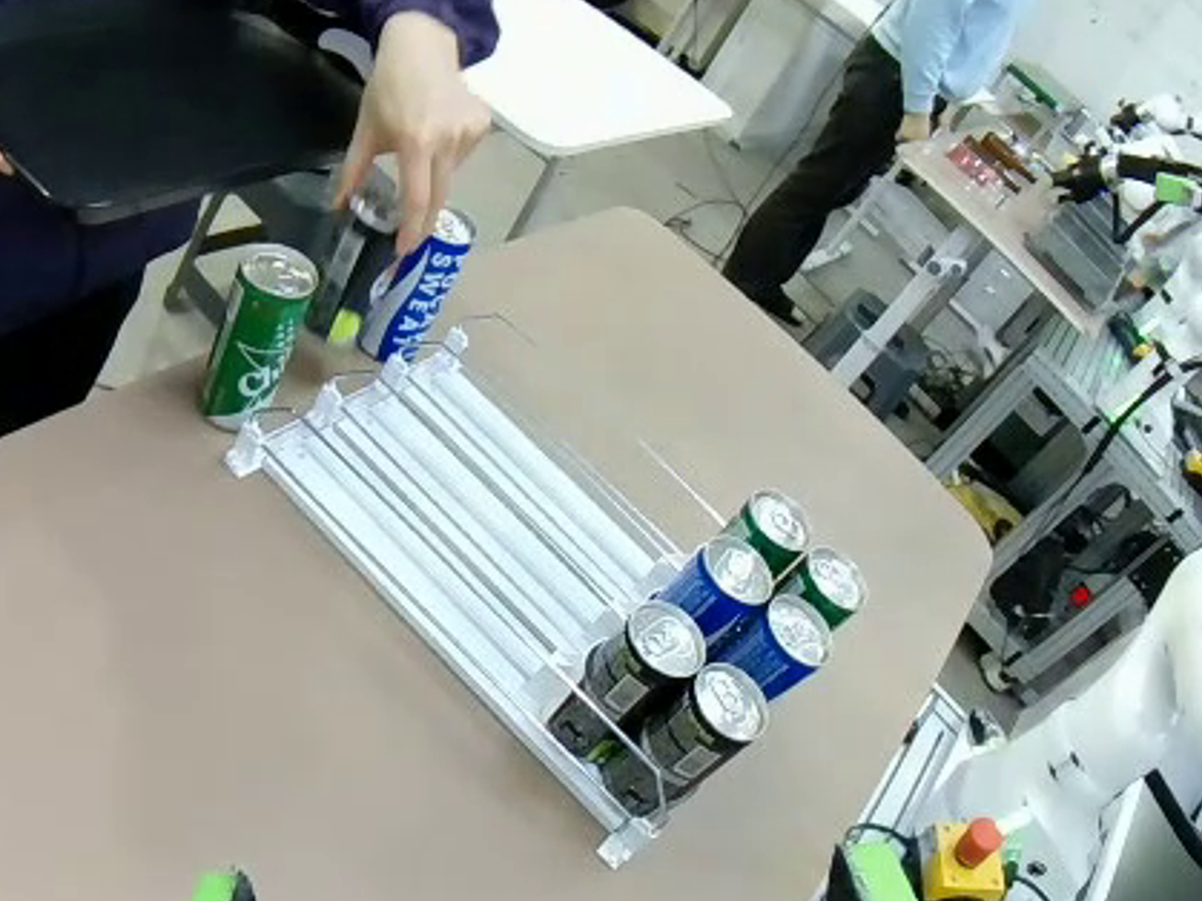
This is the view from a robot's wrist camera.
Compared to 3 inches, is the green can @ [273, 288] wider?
no
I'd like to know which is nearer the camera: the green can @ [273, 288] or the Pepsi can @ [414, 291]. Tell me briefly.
Closer: the green can
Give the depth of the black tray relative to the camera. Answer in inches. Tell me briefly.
23.7 inches from the camera.
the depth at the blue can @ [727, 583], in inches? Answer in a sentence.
It's about 24.2 inches away.
